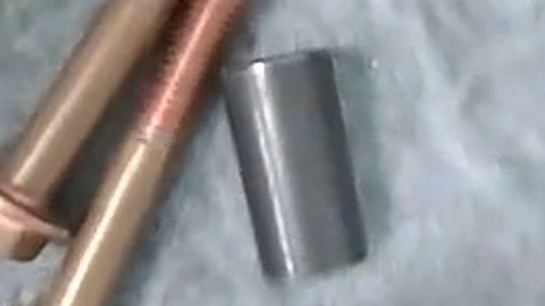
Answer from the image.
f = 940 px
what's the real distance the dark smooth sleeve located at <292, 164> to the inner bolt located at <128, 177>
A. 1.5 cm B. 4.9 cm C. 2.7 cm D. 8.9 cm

C.

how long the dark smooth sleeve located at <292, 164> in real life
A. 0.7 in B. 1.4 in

B.

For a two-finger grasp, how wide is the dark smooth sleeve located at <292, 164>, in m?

0.018 m.

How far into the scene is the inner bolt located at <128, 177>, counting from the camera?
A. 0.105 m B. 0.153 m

B.

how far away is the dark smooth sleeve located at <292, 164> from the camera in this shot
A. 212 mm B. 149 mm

B.

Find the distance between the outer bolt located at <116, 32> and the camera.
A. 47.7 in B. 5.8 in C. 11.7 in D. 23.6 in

B.

